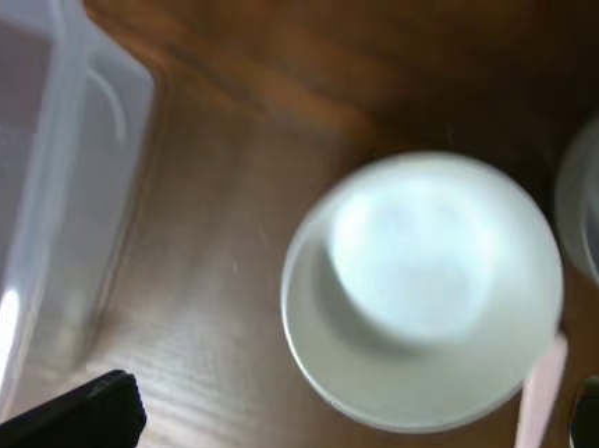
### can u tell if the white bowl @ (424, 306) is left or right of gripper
right

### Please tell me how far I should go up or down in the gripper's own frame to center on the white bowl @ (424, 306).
down 5.5 cm

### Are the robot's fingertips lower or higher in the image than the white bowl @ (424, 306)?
lower

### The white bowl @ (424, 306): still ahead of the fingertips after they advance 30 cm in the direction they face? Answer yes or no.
no

